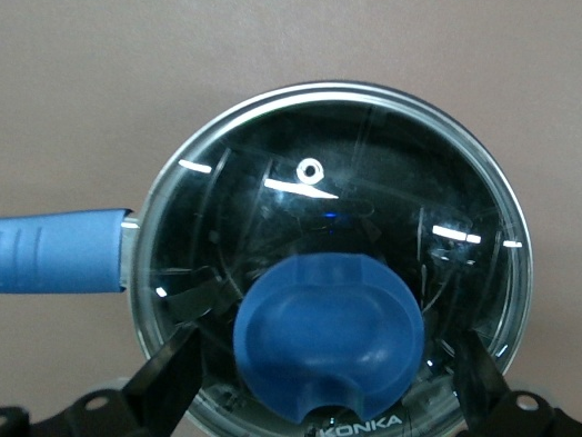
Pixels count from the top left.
If y increases upward from the bottom of the image, is the y of the handle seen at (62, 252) minus the y of the lid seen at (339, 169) positive or negative?
Negative.
Swiping on a touchscreen showing this image from the handle straight over to the lid, would the swipe go right or left?
Right.
A hand sweeping in sideways from the left side of the frame would come level with which one first, the handle or the lid?
The handle.
